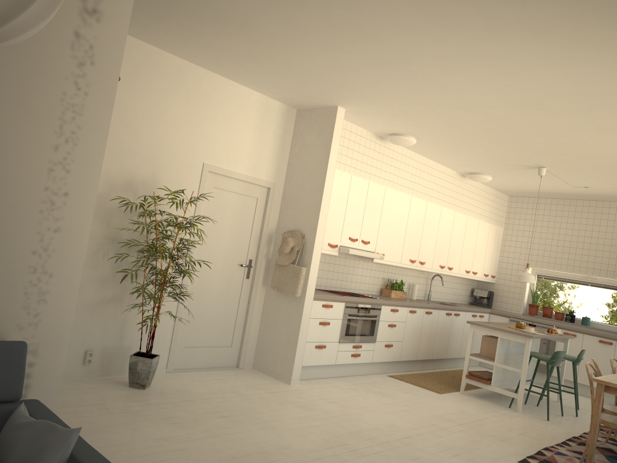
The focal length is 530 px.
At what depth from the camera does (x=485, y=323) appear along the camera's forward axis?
6493mm

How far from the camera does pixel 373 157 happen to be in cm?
649

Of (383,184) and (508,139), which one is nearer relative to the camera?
(508,139)

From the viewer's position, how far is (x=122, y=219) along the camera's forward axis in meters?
4.61

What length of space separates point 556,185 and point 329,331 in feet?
13.8

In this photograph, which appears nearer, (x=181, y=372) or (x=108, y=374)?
(x=108, y=374)

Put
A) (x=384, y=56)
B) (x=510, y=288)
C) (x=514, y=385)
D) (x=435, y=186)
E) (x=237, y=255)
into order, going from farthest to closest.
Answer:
1. (x=510, y=288)
2. (x=435, y=186)
3. (x=514, y=385)
4. (x=237, y=255)
5. (x=384, y=56)

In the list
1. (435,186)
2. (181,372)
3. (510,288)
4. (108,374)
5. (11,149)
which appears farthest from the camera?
(510,288)

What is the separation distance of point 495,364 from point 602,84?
137 inches

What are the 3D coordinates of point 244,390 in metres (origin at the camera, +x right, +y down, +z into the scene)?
(-0.59, 1.50, 4.93)

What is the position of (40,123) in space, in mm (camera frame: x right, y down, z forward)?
(-1223, -473, 2441)

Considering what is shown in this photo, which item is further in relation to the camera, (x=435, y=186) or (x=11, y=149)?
(x=435, y=186)

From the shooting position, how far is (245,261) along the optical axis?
5679 mm

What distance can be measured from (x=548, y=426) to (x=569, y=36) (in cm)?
405

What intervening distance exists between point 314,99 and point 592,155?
306 cm

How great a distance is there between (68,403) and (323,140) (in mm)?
3376

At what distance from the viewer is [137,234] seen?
4729 mm

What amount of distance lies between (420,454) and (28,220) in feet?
10.4

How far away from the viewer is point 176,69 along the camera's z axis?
191 inches

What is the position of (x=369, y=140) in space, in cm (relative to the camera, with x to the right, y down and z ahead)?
(73, -105, 642)

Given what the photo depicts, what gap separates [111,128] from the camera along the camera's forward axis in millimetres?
4470

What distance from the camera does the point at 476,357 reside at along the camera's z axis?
20.8 ft

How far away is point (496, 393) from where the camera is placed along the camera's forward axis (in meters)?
6.70
